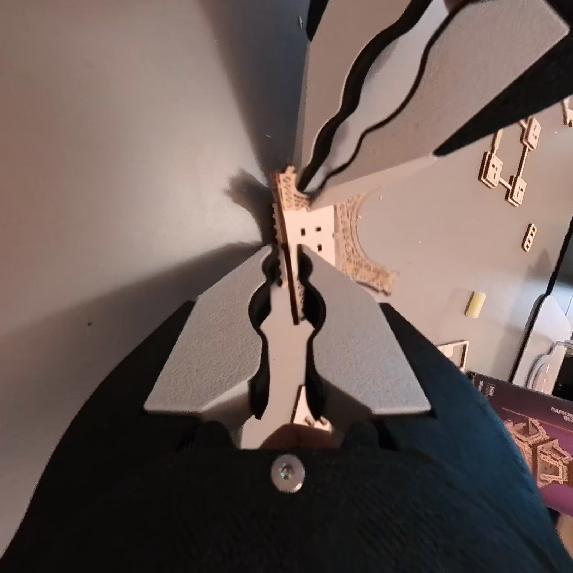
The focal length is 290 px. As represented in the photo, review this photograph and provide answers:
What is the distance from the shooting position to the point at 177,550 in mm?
43

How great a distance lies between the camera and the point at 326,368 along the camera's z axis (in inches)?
2.89

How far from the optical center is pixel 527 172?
0.299 m

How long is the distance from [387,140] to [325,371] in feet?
0.279

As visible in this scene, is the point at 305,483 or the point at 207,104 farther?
the point at 207,104

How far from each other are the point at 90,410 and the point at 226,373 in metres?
0.030

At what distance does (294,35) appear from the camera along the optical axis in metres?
0.138

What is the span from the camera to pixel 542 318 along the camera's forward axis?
1.272ft

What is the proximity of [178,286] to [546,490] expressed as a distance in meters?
0.358

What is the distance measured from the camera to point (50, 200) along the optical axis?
103 millimetres

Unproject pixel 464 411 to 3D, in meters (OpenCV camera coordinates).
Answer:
(0.039, 0.027, 0.065)

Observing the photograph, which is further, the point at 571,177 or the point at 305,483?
the point at 571,177

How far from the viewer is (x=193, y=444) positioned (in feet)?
0.205

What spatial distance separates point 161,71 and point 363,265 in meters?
0.141

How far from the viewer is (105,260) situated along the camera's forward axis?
116mm

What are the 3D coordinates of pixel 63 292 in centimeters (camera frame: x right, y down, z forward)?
(-8.6, 0.2, 11.1)

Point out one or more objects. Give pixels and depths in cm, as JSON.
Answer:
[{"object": "small strip", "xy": [529, 241], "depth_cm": 32.6}, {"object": "pale yellow block", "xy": [475, 304], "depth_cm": 27.7}]
